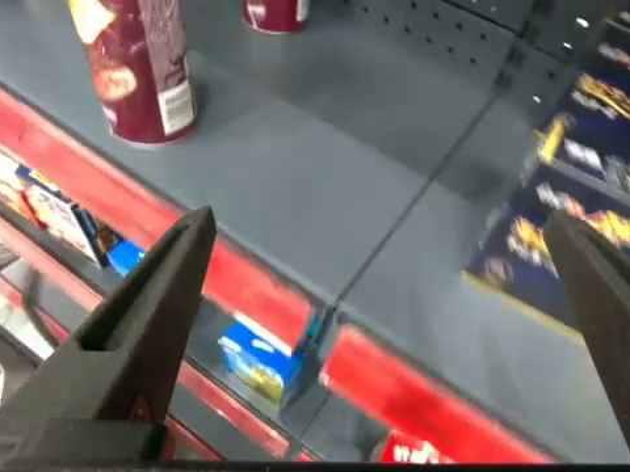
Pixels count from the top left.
Subtracting the depth of the spot at pixel x=517, y=324 from that of the spot at pixel x=5, y=165 gives 354 mm.
In this image, the depth of the spot at pixel x=206, y=104 is roughly 340 mm.
Comparing the spot at pixel x=120, y=89 with the spot at pixel x=248, y=357, the object at greater depth is the spot at pixel x=248, y=357.
The distance from the camera to the spot at pixel x=234, y=83 is 358 mm.
The spot at pixel x=528, y=247 is at a depth of 225 mm.
Going straight from the spot at pixel x=248, y=357 to the spot at pixel x=528, y=247 covers 380 mm.
The spot at pixel x=5, y=165 and the spot at pixel x=120, y=89 are 444 mm apart.
